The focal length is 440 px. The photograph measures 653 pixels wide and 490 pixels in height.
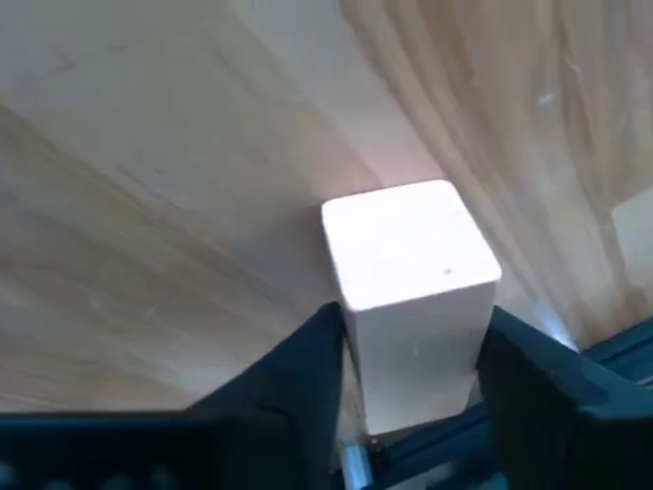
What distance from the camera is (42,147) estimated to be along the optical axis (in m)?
0.079

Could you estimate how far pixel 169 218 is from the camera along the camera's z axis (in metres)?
0.094

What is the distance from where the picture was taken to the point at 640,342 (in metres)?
0.169

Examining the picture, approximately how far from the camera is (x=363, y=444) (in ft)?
0.683

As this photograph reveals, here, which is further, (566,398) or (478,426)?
(478,426)

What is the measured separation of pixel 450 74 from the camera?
8.1 centimetres

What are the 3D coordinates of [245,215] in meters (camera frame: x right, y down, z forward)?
(-0.017, -0.006, 0.097)

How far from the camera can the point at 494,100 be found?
3.43 inches

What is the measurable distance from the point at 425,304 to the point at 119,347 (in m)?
0.085

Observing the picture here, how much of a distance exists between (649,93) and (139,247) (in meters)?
0.118

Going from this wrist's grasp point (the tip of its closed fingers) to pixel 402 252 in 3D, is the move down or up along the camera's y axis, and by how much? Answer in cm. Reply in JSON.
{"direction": "up", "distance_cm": 1.7}

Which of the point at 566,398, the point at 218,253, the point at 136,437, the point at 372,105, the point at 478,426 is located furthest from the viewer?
the point at 478,426

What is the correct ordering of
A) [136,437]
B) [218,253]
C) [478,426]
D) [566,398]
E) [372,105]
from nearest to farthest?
[136,437], [566,398], [372,105], [218,253], [478,426]

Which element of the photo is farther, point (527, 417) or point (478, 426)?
point (478, 426)

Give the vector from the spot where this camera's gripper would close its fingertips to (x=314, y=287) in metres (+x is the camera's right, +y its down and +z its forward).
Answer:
(-0.024, -0.007, 0.012)

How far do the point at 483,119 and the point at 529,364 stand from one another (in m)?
0.050

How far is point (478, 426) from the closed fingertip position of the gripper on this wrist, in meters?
0.111

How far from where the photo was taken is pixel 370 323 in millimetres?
81

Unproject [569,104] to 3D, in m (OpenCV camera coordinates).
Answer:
(0.053, -0.031, 0.091)

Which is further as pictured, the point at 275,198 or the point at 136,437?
the point at 275,198

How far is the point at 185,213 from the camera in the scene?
0.307 ft

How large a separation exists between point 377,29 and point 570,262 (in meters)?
0.102

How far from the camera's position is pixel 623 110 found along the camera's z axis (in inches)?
3.73

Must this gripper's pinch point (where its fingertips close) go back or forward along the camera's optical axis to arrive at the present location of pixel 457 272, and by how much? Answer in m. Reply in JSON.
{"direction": "back", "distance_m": 0.028}

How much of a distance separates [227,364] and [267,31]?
0.322 feet

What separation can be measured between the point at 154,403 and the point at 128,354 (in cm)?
3.0

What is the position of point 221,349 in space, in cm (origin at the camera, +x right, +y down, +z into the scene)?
(-3.0, 3.0, 13.1)
